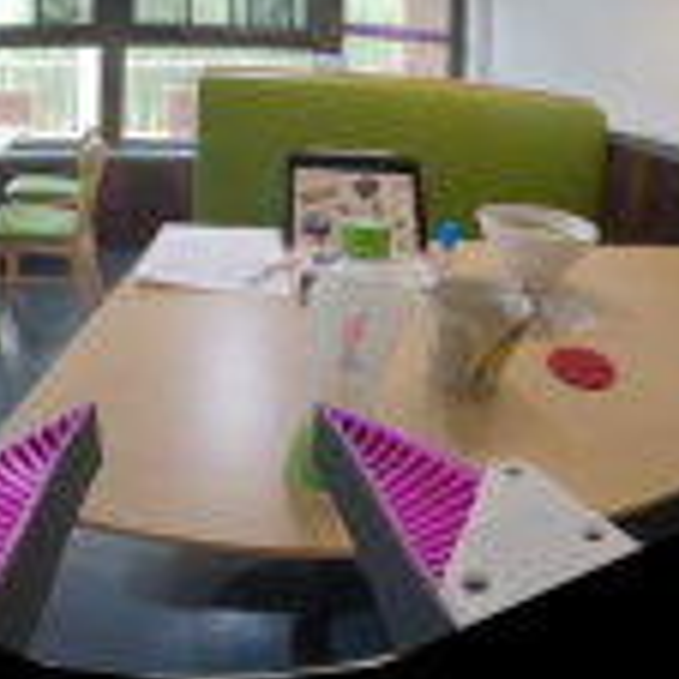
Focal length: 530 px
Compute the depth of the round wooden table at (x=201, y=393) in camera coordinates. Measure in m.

Around 0.465m.

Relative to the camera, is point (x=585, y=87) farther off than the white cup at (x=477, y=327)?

Yes

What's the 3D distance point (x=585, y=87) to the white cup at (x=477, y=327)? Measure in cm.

205.7cm or so.

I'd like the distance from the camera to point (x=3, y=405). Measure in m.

Point (x=3, y=405) sits about 1.596m away.

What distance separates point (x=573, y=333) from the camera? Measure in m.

Somewhere near 0.641m.

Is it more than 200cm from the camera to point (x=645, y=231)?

No

